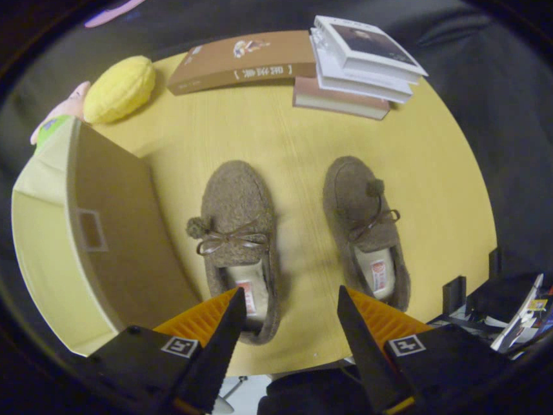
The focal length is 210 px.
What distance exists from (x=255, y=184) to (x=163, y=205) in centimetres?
15.3

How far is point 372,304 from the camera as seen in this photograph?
10.4 cm

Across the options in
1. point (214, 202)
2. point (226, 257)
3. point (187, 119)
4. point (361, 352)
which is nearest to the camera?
point (361, 352)

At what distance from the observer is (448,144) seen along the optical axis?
31.5 cm

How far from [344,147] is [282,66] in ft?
0.604

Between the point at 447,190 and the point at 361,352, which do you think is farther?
the point at 447,190

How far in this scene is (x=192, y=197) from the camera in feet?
0.928

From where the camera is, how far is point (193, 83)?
29.1 centimetres

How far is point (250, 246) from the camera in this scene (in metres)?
0.183

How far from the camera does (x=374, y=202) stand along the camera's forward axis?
208 millimetres

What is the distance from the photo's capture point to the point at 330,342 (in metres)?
0.234

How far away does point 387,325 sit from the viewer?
7.9cm

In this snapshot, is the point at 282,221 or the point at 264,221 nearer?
the point at 264,221

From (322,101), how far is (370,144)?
11.1 centimetres

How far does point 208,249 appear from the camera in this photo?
0.191 m

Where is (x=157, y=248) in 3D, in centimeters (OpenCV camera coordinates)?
(-14.4, 5.4, 22.1)

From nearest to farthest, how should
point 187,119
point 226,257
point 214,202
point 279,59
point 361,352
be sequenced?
point 361,352 → point 226,257 → point 214,202 → point 279,59 → point 187,119

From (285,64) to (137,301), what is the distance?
39.0cm

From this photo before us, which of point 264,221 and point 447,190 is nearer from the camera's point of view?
point 264,221

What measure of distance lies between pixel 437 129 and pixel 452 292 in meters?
0.376

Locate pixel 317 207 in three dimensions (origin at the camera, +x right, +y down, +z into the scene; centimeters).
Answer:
(5.6, 0.0, 28.2)

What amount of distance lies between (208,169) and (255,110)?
0.139m

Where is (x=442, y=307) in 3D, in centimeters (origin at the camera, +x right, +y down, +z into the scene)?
(29.4, 20.8, 25.0)
